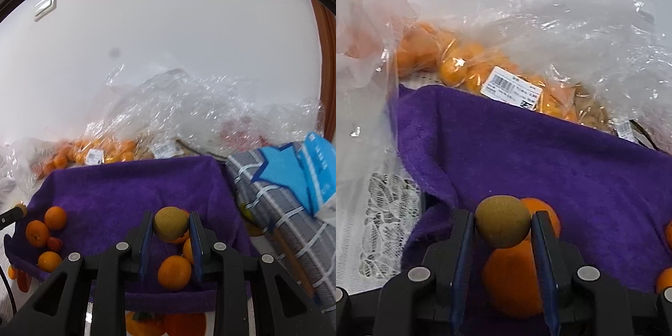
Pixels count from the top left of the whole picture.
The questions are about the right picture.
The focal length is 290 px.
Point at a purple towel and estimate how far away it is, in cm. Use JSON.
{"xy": [554, 158], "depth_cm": 27.6}
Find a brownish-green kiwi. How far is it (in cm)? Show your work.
Position in the image: (502, 222)
Edge pixels: (503, 195), (503, 248)
Size in the image = 248 - 195 = 53 px
Physical size ≈ 2.2 cm
Distance = focal length × physical size / size in the image = 290 × 2.2 / 53 = 12.0 cm
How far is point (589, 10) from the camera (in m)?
0.348
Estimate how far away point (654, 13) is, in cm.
37.0
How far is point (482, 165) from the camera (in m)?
0.228
